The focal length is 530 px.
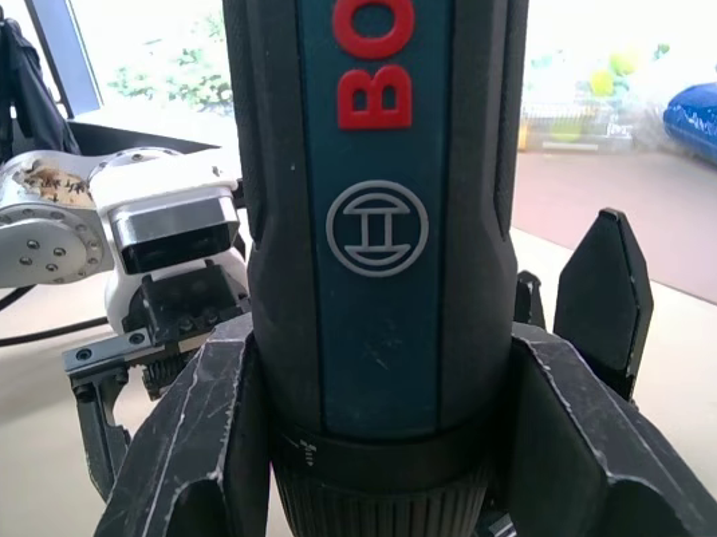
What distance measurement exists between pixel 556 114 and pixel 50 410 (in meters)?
0.54

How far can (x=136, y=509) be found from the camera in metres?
0.05

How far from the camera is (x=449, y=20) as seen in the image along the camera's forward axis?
5.7 cm

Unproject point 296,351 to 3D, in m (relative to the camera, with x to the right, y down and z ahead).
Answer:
(-0.008, 0.011, 0.068)

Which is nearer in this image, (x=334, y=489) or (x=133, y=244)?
(x=334, y=489)

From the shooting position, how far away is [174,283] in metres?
0.20

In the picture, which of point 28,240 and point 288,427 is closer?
point 288,427

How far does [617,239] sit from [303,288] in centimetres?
12.1

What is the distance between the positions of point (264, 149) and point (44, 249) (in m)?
0.23

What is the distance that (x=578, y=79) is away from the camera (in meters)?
0.60

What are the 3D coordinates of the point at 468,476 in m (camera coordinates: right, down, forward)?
(0.016, 0.030, 0.078)

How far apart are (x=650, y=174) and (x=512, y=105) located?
51.1 cm

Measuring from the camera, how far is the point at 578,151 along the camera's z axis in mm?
574

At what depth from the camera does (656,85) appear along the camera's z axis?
1.840ft

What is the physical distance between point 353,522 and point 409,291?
0.124ft

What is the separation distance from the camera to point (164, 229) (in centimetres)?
17.2

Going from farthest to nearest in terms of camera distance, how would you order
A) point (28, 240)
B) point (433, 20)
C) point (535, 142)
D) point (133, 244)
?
1. point (535, 142)
2. point (28, 240)
3. point (133, 244)
4. point (433, 20)

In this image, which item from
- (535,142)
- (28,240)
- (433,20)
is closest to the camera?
(433,20)

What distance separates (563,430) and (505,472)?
23 mm

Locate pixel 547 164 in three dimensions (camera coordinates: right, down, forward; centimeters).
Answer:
(19.7, -10.9, 55.6)

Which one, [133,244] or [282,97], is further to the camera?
[133,244]

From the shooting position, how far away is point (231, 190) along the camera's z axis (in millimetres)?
188

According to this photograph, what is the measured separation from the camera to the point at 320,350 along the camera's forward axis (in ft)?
0.22
